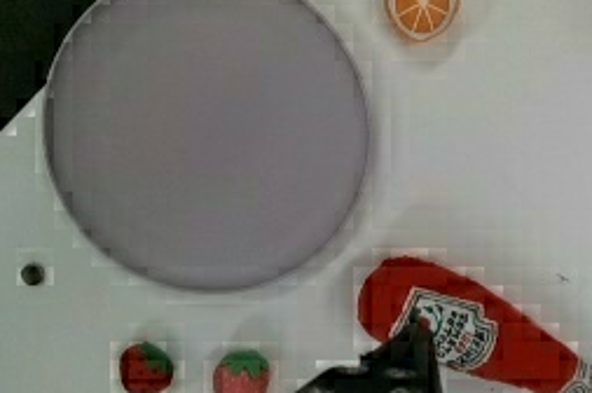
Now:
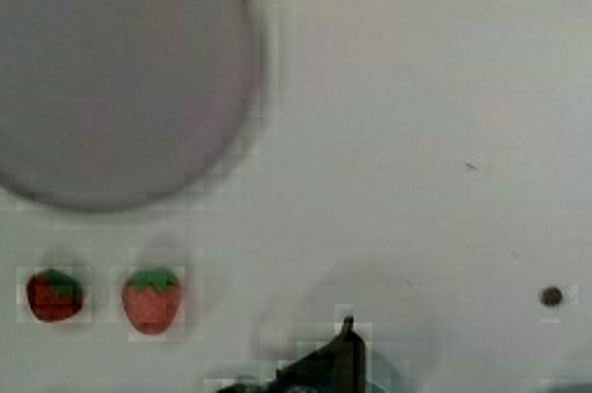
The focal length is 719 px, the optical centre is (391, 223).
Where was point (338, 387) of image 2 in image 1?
on the gripper
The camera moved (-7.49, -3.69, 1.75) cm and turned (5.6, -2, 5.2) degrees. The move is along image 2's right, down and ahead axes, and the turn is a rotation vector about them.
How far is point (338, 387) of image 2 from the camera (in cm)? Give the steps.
Match in image 1: it moves with the camera, so can't triangulate
Depth ≈ 12.5 cm
